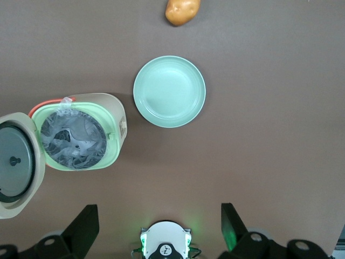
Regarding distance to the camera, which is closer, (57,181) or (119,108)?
(119,108)

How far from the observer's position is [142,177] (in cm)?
68.9

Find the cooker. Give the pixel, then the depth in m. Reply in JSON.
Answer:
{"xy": [80, 138], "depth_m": 0.437}

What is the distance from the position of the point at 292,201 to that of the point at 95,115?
0.725m

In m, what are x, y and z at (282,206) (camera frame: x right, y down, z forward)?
(0.391, 0.278, 0.750)

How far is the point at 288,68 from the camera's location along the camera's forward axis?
57.9 cm

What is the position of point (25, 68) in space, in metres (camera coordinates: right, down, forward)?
(-0.403, -0.166, 0.558)

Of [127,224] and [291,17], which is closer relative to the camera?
[291,17]

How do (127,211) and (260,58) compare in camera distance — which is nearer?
(260,58)

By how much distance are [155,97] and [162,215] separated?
430 mm

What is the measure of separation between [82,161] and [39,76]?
11.71 inches

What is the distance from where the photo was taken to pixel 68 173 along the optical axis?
2.214 ft

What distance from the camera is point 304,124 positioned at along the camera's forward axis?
641 mm

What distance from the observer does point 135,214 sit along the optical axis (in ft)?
2.438

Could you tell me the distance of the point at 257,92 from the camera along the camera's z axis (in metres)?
0.600

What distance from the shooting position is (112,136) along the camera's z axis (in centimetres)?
45.4

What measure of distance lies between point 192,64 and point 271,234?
706 millimetres

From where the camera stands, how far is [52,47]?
54.1cm
